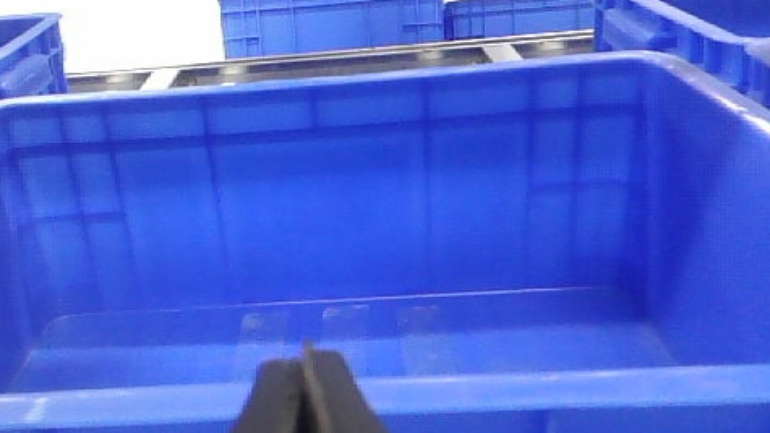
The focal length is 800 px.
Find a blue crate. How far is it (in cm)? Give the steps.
Pixel: (373, 13)
Edges: (223, 28), (441, 9)
Size in the image = √((441 - 223)² + (28 - 9)²) = 219 px
Physical size ≈ 42.2 cm
Depth = focal length · physical size / size in the image = 800 · 42.2 / 219 = 154.2 cm
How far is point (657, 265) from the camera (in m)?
0.487
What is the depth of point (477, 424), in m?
0.214
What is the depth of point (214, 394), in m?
0.221
